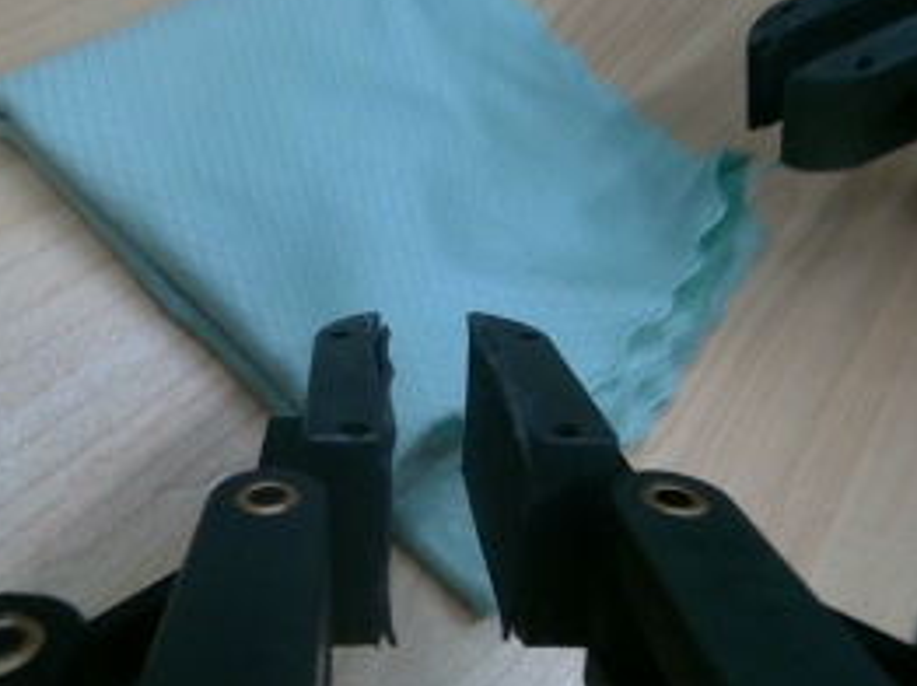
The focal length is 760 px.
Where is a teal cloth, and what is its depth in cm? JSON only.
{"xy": [337, 148], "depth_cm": 16.0}
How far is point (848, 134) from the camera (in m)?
0.140
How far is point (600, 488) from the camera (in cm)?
7.3
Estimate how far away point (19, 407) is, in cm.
11.8
